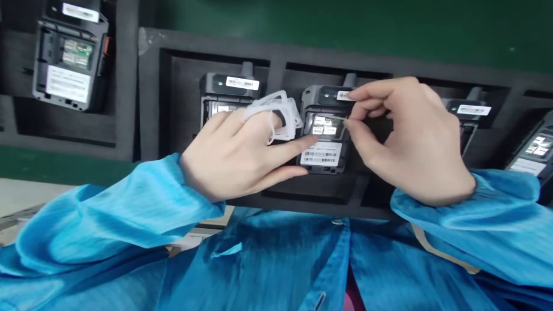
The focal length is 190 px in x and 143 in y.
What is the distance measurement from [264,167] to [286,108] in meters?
0.062

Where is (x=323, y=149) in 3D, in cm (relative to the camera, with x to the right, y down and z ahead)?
(5.2, -0.8, 21.0)

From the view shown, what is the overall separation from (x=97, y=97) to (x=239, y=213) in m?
0.305

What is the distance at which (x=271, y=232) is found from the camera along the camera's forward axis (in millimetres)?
240

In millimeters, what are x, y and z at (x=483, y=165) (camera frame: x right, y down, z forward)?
(252, 17, 241)

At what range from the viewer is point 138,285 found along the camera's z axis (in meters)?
0.152

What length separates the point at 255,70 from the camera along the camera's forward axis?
0.191 metres

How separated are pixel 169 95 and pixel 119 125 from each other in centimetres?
6.6

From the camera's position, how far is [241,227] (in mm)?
255

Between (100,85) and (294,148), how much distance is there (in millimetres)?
211

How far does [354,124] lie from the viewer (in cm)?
17.7

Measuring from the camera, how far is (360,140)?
17.2 centimetres

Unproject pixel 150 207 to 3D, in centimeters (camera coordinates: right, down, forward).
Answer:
(-10.0, 5.4, 14.3)

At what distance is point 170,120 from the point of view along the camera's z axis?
20.8cm

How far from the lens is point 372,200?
219mm

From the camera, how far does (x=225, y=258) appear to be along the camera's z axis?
0.610ft

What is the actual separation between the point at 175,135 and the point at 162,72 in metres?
0.082
